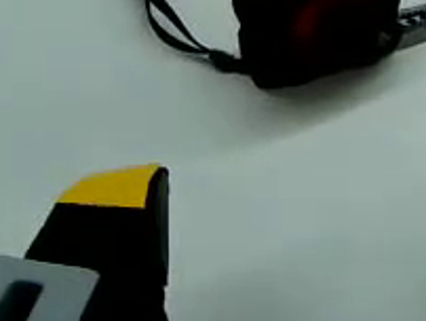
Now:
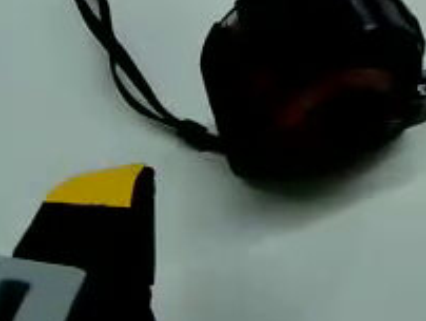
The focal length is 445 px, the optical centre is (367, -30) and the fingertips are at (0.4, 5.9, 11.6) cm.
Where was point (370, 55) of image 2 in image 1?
out of view
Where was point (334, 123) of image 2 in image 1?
[336, 30]
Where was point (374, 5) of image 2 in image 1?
out of view
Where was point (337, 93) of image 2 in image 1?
[338, 2]
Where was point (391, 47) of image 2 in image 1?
out of view
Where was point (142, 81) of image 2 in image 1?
[176, 19]
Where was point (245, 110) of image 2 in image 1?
[266, 28]
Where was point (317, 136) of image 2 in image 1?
[323, 41]
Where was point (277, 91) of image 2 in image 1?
[292, 4]
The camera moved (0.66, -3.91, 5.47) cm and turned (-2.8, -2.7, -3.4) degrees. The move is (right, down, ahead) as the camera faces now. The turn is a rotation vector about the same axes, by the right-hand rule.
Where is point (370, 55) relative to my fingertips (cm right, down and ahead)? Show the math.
Same point in image 1: out of view, so can't triangulate
Estimated depth ≈ 14.3 cm
Right of the camera = (x − centre x) × depth ÷ focal length = (370 − 367) × 14.3 ÷ 445 = 0.1 cm
Down from the camera = (y − centre y) × depth ÷ focal length = (55 − (-30)) × 14.3 ÷ 445 = 2.7 cm
Offset = (right, down, depth) − fingertips = (0.1, 2.7, 14.3) − (0.4, 5.9, 11.6) = (-0.3, -3.2, 2.7) cm
Between the fingers? no
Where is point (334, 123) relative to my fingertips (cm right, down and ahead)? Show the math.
Same point in image 1: (336, 30)
Lens distortion: small
Without the rotation = (336, 30) rotated by (2.8, 2.7, 3.4) degrees = (354, 7)
Shift in y = 7 − 123 = -116 px
Pixels from centre = 7 − (-30) = 37 px
Depth = (focal length × move down − pixels from centre × move ahead) ÷ shift = (445 × (-3.91) − 37 × 5.47) ÷ (-116) = (-1739.95 − 202.39) ÷ (-116) = -1942.34 ÷ (-116) = 16.7 cm
Right of the camera ≈ -1.3 cm
Down from the camera ≈ 6.0 cm
Offset = (right, down, depth) − fingertips = (-1.3, 6.0, 16.7) − (0.4, 5.9, 11.6) = (-1.7, 0.1, 5.1) cm
Between the fingers? no
